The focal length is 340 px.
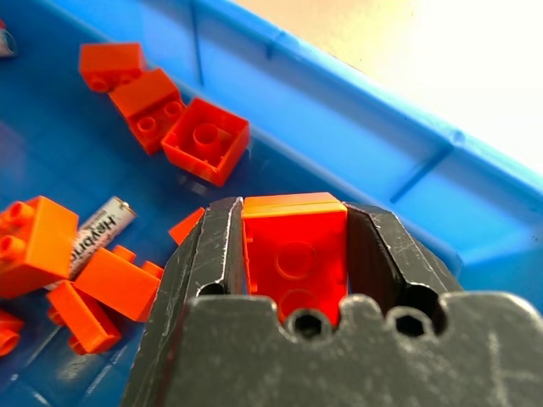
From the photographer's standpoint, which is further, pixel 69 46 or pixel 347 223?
pixel 69 46

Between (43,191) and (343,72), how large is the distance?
0.510ft

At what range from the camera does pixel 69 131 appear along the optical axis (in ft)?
0.60

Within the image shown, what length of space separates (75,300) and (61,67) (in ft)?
0.47

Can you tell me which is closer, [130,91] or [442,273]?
[442,273]

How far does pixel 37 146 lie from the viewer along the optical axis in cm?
17.9

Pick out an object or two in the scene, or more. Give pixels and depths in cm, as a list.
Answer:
- orange brick (295, 252): 10.0 cm

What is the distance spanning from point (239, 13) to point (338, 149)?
0.244 ft

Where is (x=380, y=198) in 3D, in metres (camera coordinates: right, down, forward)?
(0.060, -0.002, 0.176)

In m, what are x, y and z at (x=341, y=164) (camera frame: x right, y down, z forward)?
(0.038, -0.020, 0.172)

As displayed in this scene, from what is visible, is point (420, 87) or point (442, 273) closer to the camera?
point (442, 273)

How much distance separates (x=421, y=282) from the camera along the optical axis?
6.1 cm

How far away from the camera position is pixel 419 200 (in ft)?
0.53

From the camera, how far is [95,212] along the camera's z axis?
16.6cm

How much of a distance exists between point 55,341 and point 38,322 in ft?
0.04

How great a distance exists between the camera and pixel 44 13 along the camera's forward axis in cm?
20.9

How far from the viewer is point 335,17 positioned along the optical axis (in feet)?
0.76

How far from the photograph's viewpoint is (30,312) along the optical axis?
5.75 inches
